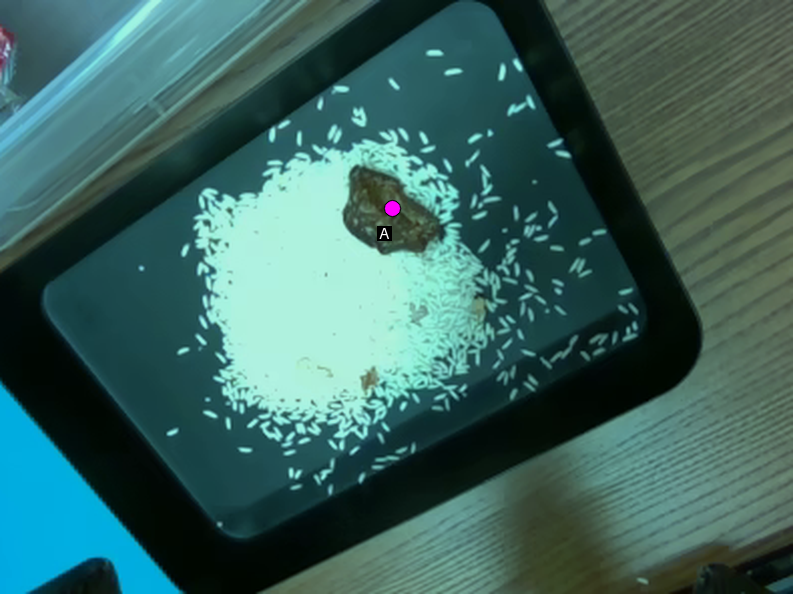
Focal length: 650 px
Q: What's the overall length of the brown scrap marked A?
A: 1.7 inches or so.
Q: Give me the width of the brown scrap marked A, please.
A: Roughly 1.1 inches.
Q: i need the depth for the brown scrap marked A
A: 11.2 inches, roughly.
